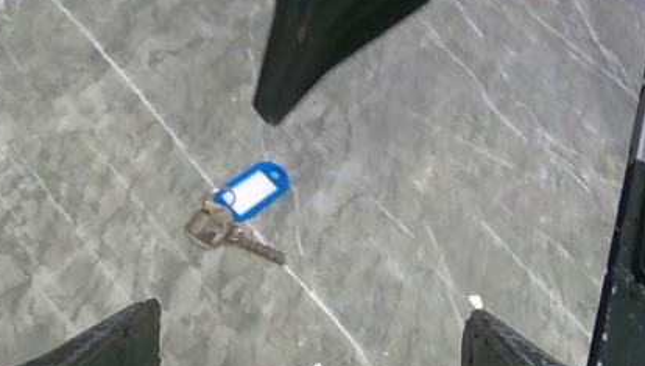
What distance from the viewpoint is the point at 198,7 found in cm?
44.4

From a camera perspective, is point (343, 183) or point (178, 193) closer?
point (178, 193)

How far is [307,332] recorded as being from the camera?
12.76 inches

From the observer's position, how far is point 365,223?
1.239 feet

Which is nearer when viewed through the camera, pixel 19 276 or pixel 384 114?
pixel 19 276

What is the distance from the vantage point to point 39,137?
344mm

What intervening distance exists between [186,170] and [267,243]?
59mm

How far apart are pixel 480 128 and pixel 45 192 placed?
11.02 inches

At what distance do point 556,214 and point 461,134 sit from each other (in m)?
0.081

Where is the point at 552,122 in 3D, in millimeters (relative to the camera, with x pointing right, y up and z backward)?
(169, 44, -495)

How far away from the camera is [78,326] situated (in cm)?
29.0

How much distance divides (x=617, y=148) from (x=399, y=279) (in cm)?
24.2

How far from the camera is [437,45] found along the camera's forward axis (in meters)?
0.505

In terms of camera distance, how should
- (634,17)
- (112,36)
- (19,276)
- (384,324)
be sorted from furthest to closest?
(634,17)
(112,36)
(384,324)
(19,276)

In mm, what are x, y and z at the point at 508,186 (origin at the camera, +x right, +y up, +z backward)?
(121, -3, -436)

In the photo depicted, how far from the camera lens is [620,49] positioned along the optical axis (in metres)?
0.595

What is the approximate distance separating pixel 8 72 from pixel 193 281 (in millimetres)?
153

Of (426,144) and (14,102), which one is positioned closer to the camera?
(14,102)

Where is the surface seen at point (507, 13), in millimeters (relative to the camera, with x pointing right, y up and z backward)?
(153, 139, -565)

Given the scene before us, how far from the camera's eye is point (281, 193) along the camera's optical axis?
0.369 m

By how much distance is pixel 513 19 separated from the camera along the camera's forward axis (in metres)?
0.563

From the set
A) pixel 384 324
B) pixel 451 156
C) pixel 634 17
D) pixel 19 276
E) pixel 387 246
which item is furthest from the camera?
pixel 634 17

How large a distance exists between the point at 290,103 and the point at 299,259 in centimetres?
12.3
